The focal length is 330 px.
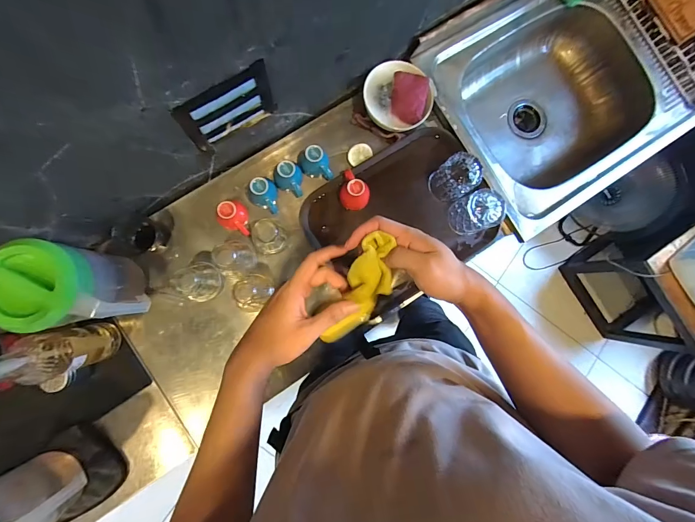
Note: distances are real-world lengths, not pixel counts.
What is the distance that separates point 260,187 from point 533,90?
0.81 metres

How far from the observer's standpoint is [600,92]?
893mm

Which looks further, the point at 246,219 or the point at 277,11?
the point at 246,219

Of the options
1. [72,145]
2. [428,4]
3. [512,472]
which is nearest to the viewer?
[512,472]

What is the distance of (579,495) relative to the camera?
194 millimetres

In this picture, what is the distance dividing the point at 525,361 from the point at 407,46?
651 mm

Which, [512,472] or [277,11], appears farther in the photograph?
[277,11]

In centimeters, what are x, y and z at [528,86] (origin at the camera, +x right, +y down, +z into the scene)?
(49.7, -47.9, 90.9)

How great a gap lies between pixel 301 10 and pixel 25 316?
0.56 meters

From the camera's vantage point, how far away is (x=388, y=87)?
2.303ft

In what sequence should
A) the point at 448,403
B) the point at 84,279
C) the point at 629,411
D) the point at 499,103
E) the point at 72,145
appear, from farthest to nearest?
the point at 629,411
the point at 499,103
the point at 84,279
the point at 72,145
the point at 448,403

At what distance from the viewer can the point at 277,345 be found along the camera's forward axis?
1.196ft

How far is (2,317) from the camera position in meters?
0.46

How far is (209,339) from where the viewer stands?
68.8cm

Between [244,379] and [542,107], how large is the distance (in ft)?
3.42

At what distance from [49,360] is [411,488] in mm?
573

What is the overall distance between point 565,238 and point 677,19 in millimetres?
886

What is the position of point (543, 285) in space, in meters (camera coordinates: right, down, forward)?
(0.908, 0.111, 1.534)

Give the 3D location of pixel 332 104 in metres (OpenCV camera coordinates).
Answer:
(-0.033, -0.346, 0.731)

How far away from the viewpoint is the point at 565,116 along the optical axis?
3.024ft

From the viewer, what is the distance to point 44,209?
1.607ft

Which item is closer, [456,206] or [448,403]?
[448,403]

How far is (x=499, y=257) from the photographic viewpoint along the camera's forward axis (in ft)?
4.96
